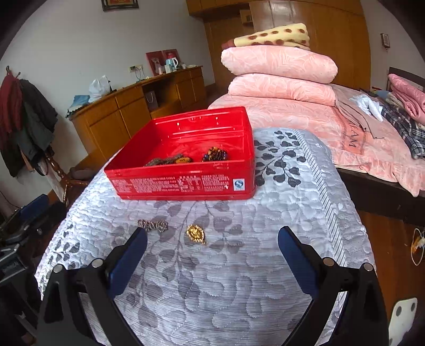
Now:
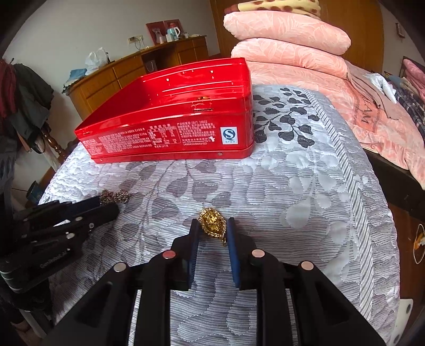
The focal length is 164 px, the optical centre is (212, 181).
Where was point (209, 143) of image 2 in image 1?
[224, 189]
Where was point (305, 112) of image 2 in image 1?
[294, 155]
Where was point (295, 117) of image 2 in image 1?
[286, 161]
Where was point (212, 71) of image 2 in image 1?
[216, 118]
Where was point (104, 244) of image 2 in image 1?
[144, 266]
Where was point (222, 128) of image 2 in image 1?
[234, 180]
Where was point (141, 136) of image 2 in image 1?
[170, 182]
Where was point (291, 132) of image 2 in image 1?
[283, 175]
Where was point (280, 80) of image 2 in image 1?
[274, 116]
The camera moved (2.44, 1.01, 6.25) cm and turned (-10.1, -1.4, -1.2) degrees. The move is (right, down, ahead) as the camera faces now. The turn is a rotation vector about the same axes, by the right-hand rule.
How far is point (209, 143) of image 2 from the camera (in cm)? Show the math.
Match in image 1: (224, 189)
Lens distortion: small
With the camera's turn undone = (224, 189) rotated by (10.1, 1.4, 1.2) degrees = (228, 160)
Shift in x = 228 − 209 = 19 px
Pixels from centre = 228 − 212 = 16 px
Depth = (focal length × move right − pixels from centre × move ahead) / shift = (164 × 2.44 − 16 × 6.25) / 19 = (400.16 − 100) / 19 = 300.16 / 19 = 15.8 cm
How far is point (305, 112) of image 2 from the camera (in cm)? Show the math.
Match in image 1: (294, 155)
Lens distortion: too large to triangulate
Depth ≈ 20.9 cm
